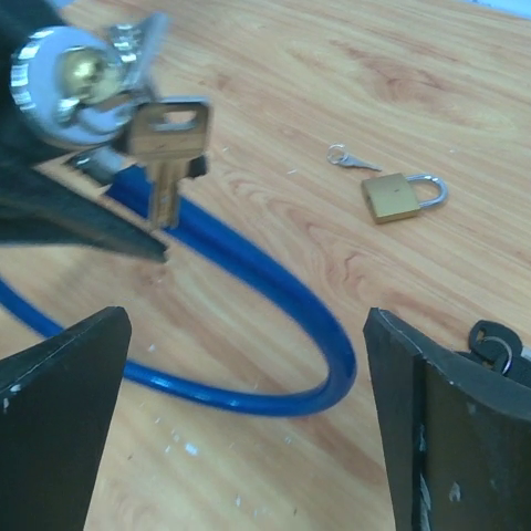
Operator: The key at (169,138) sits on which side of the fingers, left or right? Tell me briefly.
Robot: Left, no doubt.
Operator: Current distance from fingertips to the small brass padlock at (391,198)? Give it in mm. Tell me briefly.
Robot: approx 220 mm
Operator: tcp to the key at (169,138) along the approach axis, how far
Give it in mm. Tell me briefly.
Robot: 10 mm from the fingertips.
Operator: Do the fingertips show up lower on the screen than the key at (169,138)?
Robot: Yes.
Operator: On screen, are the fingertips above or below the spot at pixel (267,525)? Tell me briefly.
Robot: In the image, the fingertips are above the spot at pixel (267,525).
